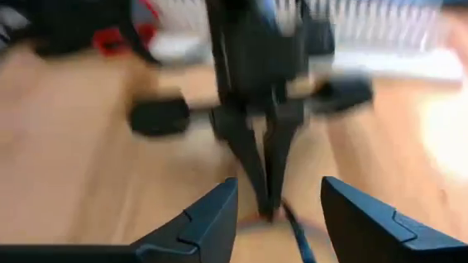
Find the left/right offset of the thin black ziptie strap at column 306, row 252 relative to the tips of the gripper. I need it in millimeters.
Right by 24 millimetres.
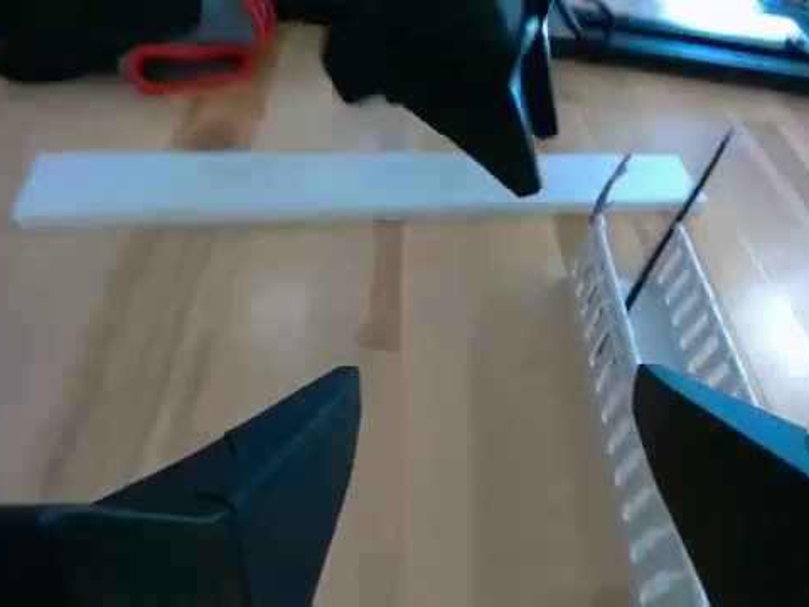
Find the left/right offset of the long white strip relative to the tips of the gripper. I need it in millimeters.
Left by 205 millimetres.
